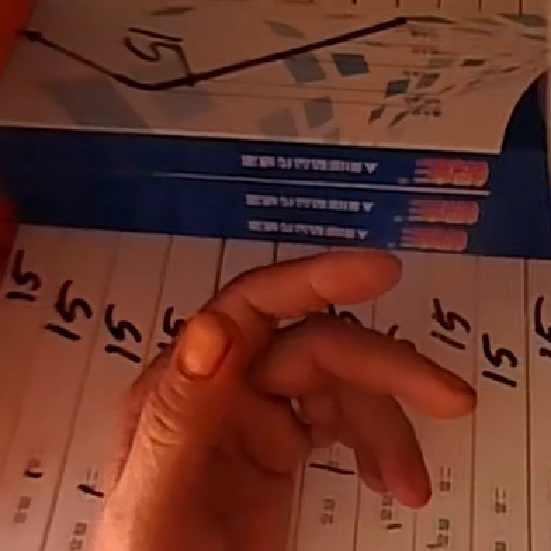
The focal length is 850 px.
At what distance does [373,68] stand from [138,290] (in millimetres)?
129

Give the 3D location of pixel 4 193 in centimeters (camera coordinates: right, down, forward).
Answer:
(-10.1, -3.1, 33.6)

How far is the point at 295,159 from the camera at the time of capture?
30.7 cm

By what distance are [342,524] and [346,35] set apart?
18.3 cm

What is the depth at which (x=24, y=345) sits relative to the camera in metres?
0.339

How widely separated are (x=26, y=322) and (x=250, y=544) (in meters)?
0.134

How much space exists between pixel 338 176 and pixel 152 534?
149mm

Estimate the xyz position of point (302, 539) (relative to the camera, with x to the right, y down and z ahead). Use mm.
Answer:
(10, 92, 298)

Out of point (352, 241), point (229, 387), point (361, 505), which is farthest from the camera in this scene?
point (352, 241)

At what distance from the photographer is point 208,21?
331 millimetres

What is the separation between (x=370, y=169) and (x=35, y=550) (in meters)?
0.176

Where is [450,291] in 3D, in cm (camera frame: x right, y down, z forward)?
(7.2, 0.7, 34.4)

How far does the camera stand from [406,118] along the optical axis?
30.3 cm

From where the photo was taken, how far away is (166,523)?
0.717ft

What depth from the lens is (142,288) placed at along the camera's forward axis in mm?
353

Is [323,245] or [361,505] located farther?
[323,245]

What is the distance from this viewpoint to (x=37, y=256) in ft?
1.175

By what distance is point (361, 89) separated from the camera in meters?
0.311

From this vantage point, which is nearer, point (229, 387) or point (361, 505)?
point (229, 387)

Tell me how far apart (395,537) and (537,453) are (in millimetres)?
63

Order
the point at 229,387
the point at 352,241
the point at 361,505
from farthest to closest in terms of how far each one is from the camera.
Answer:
the point at 352,241, the point at 361,505, the point at 229,387

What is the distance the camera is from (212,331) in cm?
20.9

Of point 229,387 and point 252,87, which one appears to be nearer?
point 229,387
